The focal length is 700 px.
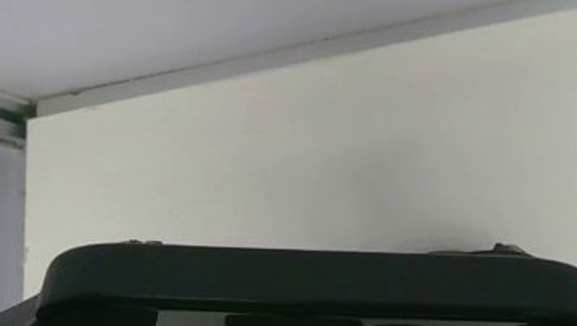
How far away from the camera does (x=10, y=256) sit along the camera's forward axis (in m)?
0.52

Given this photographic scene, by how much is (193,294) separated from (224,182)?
0.34m

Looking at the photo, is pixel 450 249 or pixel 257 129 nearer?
pixel 450 249

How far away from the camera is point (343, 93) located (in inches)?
16.07

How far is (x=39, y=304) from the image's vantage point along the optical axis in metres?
0.10

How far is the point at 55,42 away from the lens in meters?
0.42

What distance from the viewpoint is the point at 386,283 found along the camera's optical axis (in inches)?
3.51

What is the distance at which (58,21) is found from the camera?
399 millimetres

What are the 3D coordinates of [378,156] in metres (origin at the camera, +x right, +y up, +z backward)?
(0.051, 0.004, -0.390)

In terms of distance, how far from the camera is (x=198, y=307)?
9.2 cm

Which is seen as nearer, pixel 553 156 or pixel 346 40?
pixel 553 156

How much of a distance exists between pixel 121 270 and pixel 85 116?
41.9cm

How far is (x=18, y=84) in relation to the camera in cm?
48.9

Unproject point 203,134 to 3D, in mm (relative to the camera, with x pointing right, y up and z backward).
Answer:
(-53, 18, -447)

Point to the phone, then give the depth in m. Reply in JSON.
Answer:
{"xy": [317, 281], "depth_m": 0.090}

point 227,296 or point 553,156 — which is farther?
point 553,156

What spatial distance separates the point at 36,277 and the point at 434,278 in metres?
0.45

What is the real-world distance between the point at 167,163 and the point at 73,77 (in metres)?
0.09
